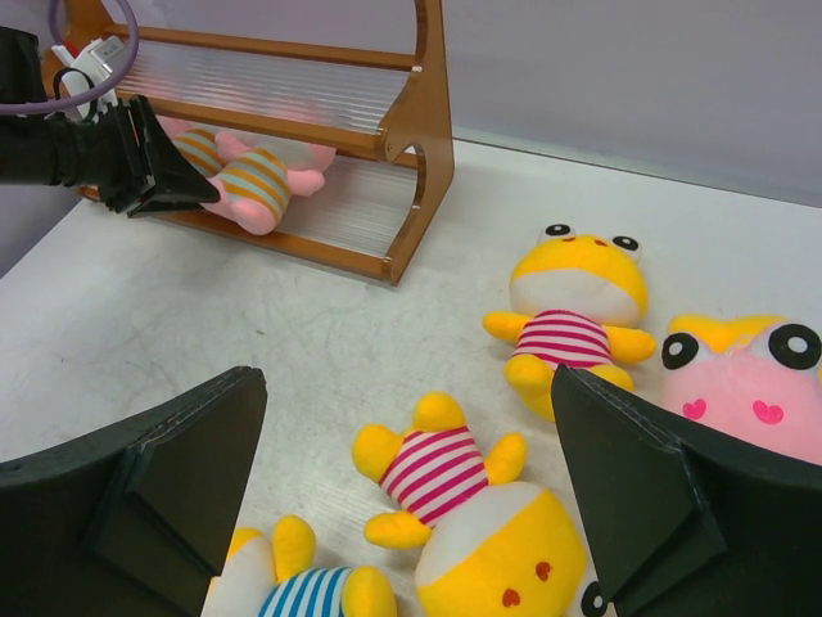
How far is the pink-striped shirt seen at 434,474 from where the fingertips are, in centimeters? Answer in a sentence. The pink-striped shirt seen at 434,474 sits 24 centimeters from the gripper's fingertips.
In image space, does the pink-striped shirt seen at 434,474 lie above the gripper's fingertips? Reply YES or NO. NO.
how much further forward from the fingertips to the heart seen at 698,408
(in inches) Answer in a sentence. For the fingertips to be even with the heart seen at 698,408, the arm must advance 3 inches.
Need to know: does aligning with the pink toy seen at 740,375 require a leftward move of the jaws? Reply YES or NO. NO.
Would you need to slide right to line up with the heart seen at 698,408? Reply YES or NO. YES.
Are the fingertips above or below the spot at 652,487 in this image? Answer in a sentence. In the image, the fingertips are above the spot at 652,487.
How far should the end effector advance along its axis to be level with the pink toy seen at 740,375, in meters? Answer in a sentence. Ignoring sideways offset, the pink toy seen at 740,375 is ahead of the fingertips along the gripper's axis by 0.08 meters.
